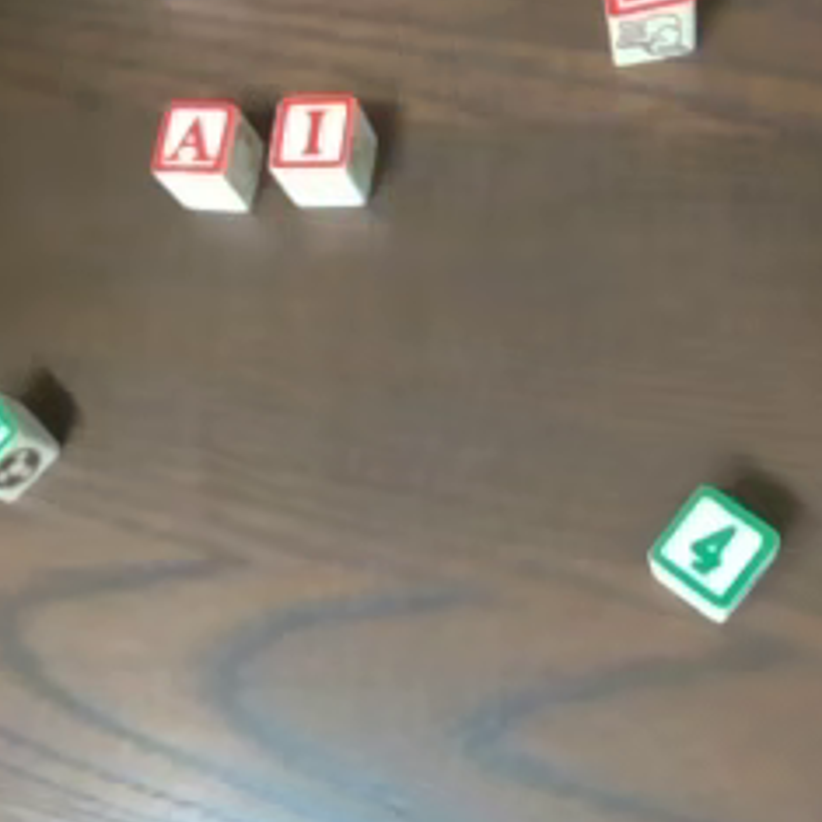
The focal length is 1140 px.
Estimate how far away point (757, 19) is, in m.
0.410
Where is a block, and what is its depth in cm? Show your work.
Location: (718, 547)
Edge pixels: (679, 597), (745, 511)
Size in pixels = √((745 - 679)² + (597 - 511)²) = 108 px
Real size ≈ 3.3 cm
Depth = focal length · real size / size in pixels = 1140 · 3.3 / 108 = 34.8 cm
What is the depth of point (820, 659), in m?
0.360
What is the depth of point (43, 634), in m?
0.435
